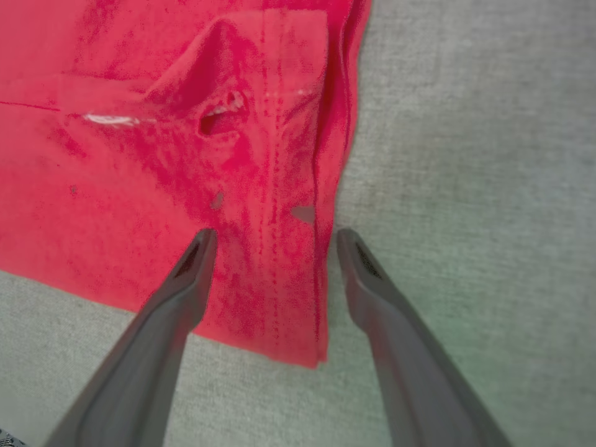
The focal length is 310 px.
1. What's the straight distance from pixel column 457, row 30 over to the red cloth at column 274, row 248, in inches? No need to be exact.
4 inches
